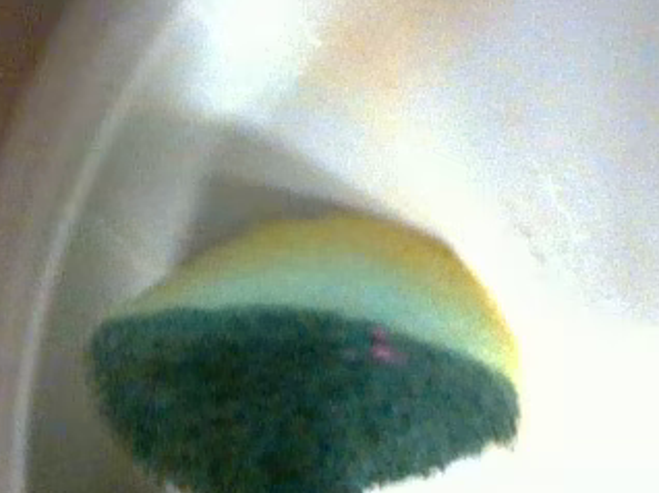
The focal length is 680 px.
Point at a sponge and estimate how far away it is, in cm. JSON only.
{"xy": [305, 371], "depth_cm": 8.0}
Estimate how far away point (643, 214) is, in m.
0.093
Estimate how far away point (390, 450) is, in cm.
8.3
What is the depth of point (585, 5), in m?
0.084
